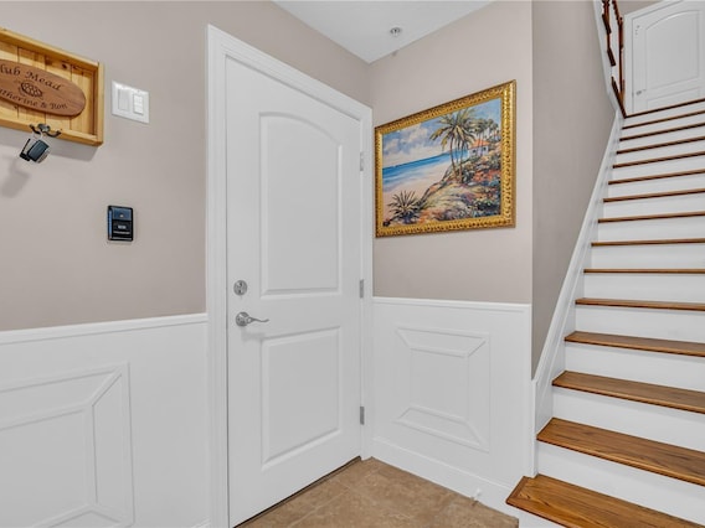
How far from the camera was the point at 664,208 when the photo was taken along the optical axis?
95.5 inches

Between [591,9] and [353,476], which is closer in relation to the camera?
[353,476]

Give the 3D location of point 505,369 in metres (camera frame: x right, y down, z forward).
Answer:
(0.72, 0.50, 1.81)

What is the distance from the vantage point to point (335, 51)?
2148mm

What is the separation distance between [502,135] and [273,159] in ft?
3.57

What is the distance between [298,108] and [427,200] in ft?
2.72

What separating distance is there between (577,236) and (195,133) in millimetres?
2162

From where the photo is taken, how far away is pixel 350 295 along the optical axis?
87.5 inches

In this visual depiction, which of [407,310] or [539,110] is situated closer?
[539,110]

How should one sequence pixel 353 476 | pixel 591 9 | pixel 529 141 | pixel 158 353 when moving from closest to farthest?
1. pixel 158 353
2. pixel 529 141
3. pixel 353 476
4. pixel 591 9

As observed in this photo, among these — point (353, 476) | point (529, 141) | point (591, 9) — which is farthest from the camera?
point (591, 9)

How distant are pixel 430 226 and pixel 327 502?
1.48 meters

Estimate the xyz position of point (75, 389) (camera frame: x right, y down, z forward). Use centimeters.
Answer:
(-90, 41, 124)

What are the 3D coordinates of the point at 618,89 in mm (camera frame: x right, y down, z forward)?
(2463, -1615, 3558)

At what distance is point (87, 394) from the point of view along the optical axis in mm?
1262

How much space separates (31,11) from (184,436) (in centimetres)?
152

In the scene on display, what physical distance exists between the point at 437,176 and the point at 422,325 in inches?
31.9

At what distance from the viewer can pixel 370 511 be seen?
1.78 m

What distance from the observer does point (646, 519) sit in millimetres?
1391

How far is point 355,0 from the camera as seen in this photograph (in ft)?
6.01

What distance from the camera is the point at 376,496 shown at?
6.23ft

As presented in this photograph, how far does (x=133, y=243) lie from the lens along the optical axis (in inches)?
53.6

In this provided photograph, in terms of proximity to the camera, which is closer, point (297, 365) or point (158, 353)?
point (158, 353)
